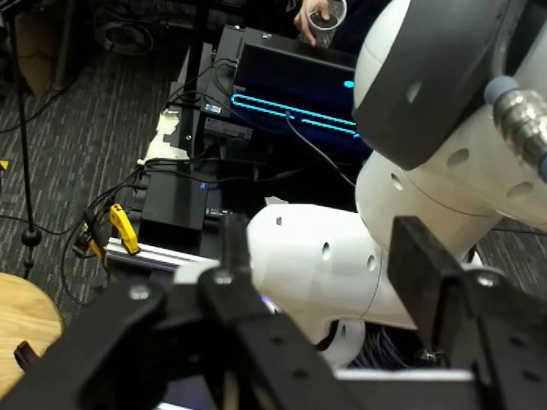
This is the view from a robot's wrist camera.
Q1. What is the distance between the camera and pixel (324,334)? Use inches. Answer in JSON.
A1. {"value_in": 23.1}

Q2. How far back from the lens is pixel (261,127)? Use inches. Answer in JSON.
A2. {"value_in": 44.9}

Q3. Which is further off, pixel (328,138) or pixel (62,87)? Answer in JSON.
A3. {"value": "pixel (62,87)"}

